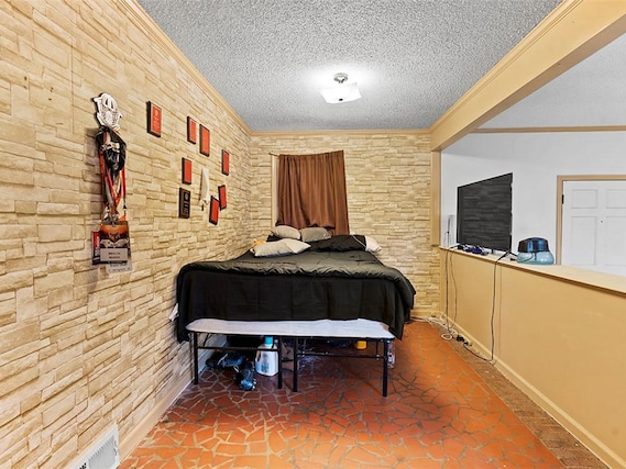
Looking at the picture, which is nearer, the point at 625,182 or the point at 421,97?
the point at 421,97

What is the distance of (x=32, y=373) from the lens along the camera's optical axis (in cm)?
107

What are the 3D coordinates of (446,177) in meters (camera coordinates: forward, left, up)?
(3.82, -1.71, 0.73)

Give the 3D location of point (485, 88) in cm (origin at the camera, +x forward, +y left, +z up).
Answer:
(245, -142, 120)

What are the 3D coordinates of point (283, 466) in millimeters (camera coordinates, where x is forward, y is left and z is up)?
(1499, 148, -1164)

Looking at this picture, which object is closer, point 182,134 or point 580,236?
point 182,134

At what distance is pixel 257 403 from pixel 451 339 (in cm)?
211

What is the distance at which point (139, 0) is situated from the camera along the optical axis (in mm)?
1573

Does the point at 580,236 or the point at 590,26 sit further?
the point at 580,236

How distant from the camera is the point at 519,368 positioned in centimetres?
220

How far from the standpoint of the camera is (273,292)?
2.03m

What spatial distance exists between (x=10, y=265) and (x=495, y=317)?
3.04m

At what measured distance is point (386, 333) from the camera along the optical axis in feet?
6.56

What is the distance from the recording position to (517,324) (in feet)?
7.32

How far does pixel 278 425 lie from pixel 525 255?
212 cm

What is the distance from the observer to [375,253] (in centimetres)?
389

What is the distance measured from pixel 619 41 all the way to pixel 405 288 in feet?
6.86

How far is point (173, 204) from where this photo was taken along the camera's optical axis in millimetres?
2007

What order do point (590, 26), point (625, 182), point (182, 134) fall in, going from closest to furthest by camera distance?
1. point (590, 26)
2. point (182, 134)
3. point (625, 182)

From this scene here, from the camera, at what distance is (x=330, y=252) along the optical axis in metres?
3.46

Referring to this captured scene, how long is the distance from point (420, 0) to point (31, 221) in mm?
2014

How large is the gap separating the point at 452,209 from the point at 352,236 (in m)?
1.37

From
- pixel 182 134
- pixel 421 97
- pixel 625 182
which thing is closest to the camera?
pixel 182 134
